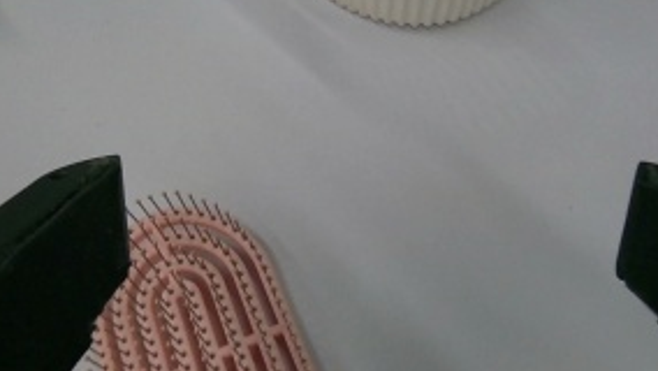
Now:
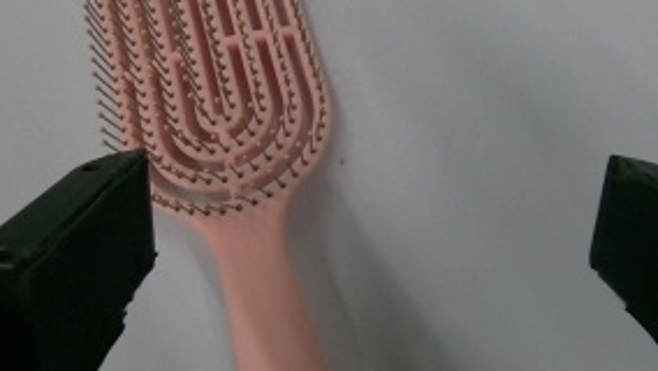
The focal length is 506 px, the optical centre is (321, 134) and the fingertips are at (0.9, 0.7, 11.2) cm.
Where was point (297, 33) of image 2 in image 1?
[286, 331]
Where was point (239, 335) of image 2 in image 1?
out of view
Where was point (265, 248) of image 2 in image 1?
out of view
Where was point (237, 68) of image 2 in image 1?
out of view
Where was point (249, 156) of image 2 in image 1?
out of view
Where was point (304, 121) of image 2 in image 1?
out of view
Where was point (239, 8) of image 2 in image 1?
[229, 316]
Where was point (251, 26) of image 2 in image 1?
[242, 333]
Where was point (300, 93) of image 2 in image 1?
out of view
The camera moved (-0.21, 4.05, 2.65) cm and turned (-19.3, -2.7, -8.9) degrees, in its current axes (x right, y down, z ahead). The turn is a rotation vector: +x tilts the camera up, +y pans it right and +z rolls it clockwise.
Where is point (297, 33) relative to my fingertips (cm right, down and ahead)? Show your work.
Match in image 1: (286, 331)
Lens distortion: small
Corrected for the turn = (286, 331) rotated by (19.3, 2.7, 8.9) degrees = (296, 146)
Parallax in y = 146 - 33 = 113 px
Pixels from centre = 146 - 134 = 12 px
Depth = (focal length * move down - pixels from centre * move ahead) / parallax = (506 * 4.05 - 12 * 2.65) / 113 = (2049.3 - 31.8) / 113 = 2017.5 / 113 = 17.9 cm
Right of the camera = (x - centre x) * depth / focal length = (297 - 321) * 17.9 / 506 = -0.8 cm
Down from the camera = (y - centre y) * depth / focal length = (33 - 134) * 17.9 / 506 = -3.6 cm
From the fingertips = (right, down, depth) - fingertips = (-0.8, -3.6, 17.9) - (0.9, 0.7, 11.2) = (-1.7, -4.3, 6.7) cm
Is that point where the fingertips would close? no
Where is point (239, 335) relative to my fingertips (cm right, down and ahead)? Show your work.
Match in image 1: out of view, so can't triangulate
Estimated depth: about 14.4 cm
Right of the camera = (x - centre x) * depth / focal length = (239 - 321) * 14.4 / 506 = -2.3 cm
Down from the camera = (y - centre y) * depth / focal length = (335 - 134) * 14.4 / 506 = 5.7 cm
From the fingertips = (right, down, depth) - fingertips = (-2.3, 5.7, 14.4) - (0.9, 0.7, 11.2) = (-3.2, 5.0, 3.2) cm
Is that point where the fingertips would close? no
